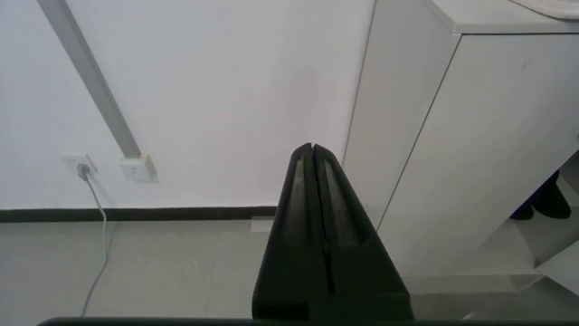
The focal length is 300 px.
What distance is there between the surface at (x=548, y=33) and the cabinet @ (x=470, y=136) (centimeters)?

Approximately 12.7 centimeters

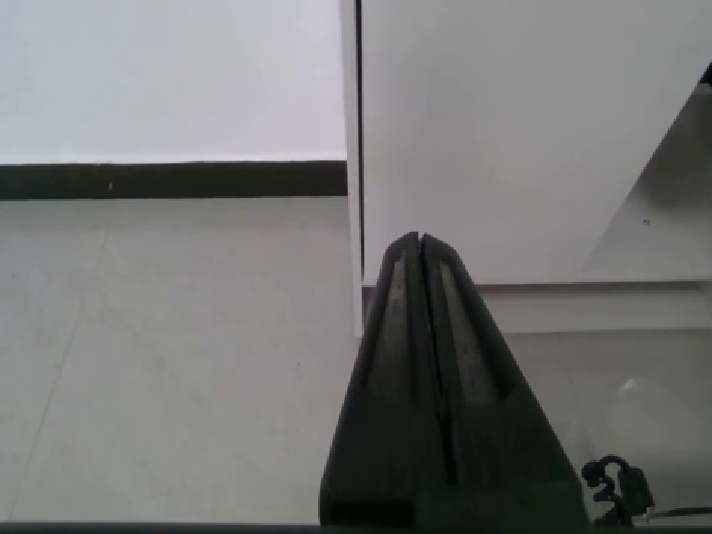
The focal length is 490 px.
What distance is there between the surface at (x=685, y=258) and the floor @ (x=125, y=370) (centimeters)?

Approximately 62.9 centimeters

